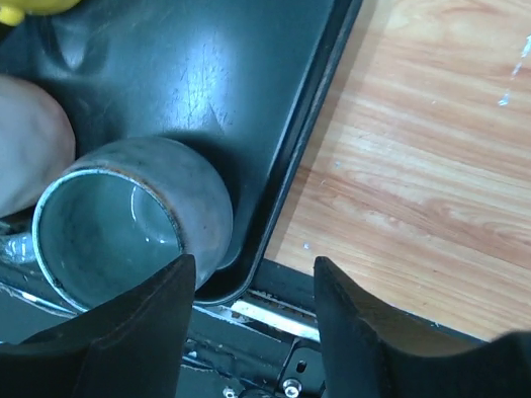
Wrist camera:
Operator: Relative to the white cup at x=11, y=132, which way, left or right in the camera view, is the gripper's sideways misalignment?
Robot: right
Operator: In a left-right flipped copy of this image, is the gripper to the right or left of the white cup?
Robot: left
